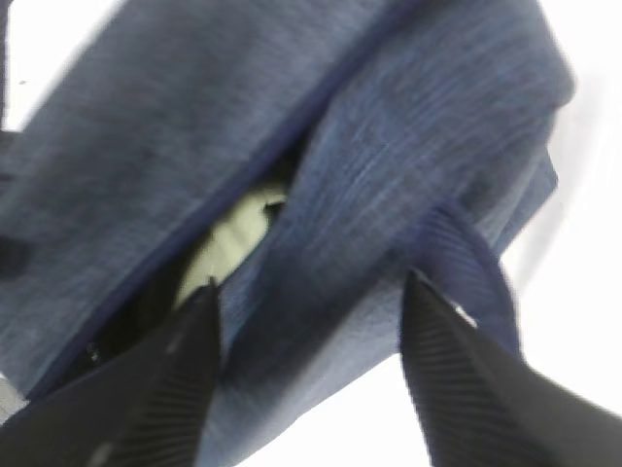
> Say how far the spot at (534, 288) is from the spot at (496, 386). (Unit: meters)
0.229 meters
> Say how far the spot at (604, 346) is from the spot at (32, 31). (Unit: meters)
0.467 meters
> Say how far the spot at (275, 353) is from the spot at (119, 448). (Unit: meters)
0.067 meters
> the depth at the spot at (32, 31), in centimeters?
39.3 centimeters
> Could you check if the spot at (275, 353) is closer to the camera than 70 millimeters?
no
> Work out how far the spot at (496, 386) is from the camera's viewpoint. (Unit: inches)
2.9 inches
